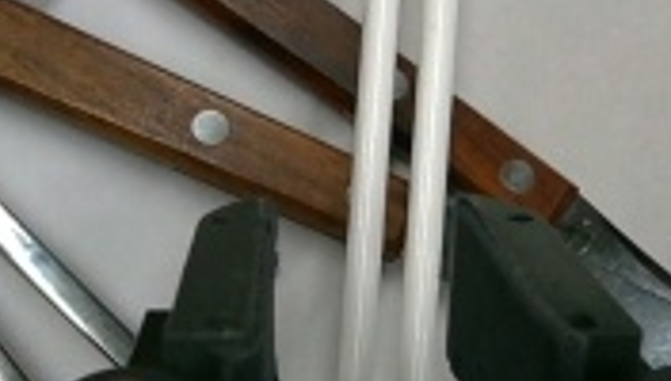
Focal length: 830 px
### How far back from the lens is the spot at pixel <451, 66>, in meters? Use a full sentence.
From where the picture was taken, the spot at pixel <451, 66> is about 0.148 m away.

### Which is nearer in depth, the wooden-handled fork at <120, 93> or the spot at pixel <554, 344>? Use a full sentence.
The nearer to the camera, of the wooden-handled fork at <120, 93> and the spot at pixel <554, 344>, is the spot at pixel <554, 344>.

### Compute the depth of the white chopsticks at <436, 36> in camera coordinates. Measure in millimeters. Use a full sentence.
Measured from the camera, the white chopsticks at <436, 36> is 150 mm away.

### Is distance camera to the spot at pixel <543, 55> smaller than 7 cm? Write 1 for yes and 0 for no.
0

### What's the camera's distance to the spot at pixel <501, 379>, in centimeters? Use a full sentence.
From where the picture was taken, the spot at pixel <501, 379> is about 8.5 cm away.

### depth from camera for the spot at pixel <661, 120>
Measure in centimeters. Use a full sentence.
Seen from the camera, the spot at pixel <661, 120> lies at a depth of 16.1 cm.

